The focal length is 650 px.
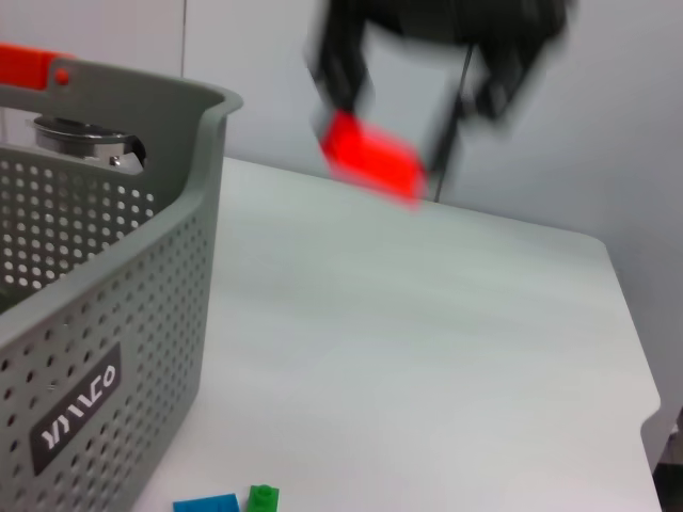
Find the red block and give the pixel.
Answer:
(371, 158)

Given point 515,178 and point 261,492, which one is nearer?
point 261,492

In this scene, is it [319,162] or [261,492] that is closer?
[261,492]

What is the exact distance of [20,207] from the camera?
0.427 meters

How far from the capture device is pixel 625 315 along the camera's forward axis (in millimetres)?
636

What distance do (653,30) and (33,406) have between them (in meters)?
0.784

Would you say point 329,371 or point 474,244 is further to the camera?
point 474,244

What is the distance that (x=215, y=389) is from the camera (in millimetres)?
428

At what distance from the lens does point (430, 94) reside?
0.840 meters

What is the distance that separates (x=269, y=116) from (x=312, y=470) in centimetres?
62.2

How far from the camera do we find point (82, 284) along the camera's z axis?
0.215 meters

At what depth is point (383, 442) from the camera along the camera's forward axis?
0.406 metres

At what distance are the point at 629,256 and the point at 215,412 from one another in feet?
2.145

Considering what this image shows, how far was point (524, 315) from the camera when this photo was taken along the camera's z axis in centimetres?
60.1

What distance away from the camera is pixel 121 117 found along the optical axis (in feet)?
1.280

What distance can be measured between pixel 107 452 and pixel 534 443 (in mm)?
276

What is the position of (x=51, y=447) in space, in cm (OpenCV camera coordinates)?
(-9.9, 6.6, 22.9)

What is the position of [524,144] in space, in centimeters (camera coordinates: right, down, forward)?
(24.4, -14.8, 83.8)
